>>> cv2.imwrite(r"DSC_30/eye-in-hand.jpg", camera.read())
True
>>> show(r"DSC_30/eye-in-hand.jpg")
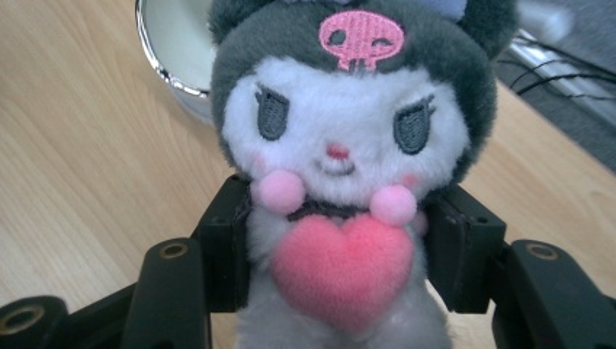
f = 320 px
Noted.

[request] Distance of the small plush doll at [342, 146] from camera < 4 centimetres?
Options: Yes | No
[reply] No
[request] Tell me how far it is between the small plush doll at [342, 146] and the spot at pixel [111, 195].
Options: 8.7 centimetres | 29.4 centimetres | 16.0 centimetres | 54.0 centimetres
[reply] 29.4 centimetres
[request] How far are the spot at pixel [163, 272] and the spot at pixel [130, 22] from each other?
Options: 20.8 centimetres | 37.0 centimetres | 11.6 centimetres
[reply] 37.0 centimetres
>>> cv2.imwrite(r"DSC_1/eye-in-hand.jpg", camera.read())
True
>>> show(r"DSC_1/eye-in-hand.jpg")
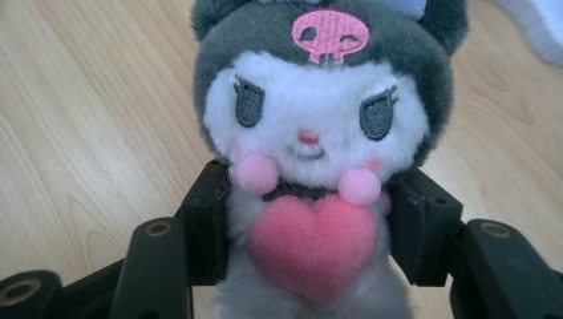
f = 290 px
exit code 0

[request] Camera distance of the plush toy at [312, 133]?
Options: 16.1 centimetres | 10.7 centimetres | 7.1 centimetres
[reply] 7.1 centimetres
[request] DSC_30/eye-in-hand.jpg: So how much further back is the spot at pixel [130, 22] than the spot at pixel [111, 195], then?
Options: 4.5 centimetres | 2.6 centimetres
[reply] 4.5 centimetres
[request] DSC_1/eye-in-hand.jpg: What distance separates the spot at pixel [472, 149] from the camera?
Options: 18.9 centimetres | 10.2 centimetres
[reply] 18.9 centimetres
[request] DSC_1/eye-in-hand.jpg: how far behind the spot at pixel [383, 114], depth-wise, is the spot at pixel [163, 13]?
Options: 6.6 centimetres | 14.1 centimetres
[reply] 14.1 centimetres
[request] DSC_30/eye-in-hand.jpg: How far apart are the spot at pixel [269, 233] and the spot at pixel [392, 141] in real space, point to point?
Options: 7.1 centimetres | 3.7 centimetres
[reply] 3.7 centimetres
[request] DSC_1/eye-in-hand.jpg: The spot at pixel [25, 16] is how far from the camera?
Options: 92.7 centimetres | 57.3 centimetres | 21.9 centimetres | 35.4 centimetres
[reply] 21.9 centimetres
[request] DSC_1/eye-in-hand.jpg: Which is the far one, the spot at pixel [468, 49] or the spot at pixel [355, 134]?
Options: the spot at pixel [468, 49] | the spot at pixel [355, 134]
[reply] the spot at pixel [468, 49]
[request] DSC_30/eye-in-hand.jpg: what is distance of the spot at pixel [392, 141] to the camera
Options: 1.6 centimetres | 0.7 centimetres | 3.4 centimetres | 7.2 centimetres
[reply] 7.2 centimetres
